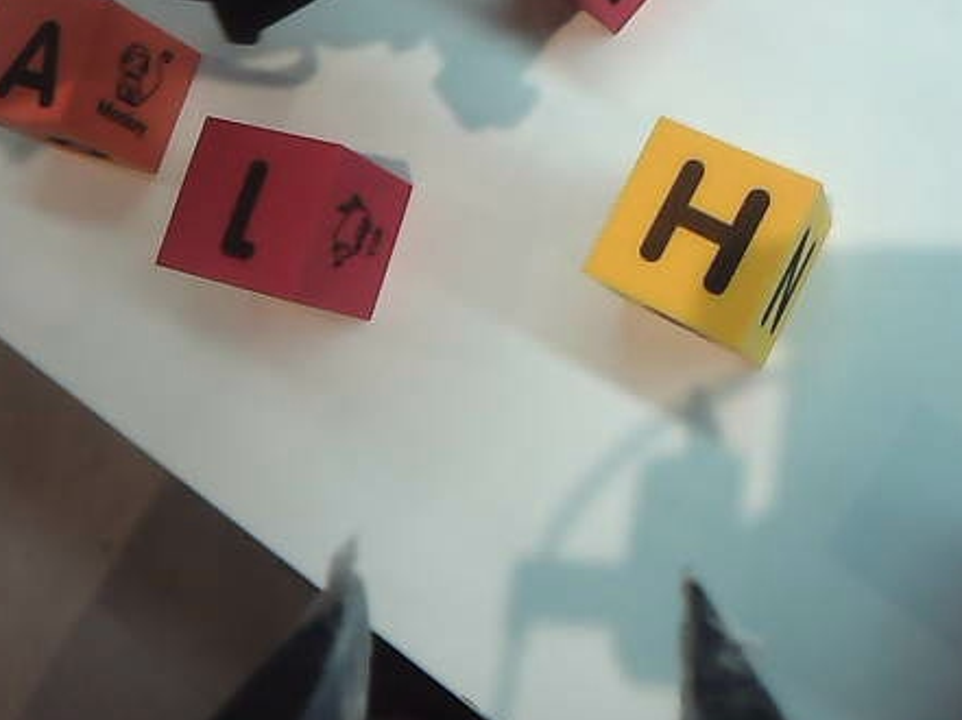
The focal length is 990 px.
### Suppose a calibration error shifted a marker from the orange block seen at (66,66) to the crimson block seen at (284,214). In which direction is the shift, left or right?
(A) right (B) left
A

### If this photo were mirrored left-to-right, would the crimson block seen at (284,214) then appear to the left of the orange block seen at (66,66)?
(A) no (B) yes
B

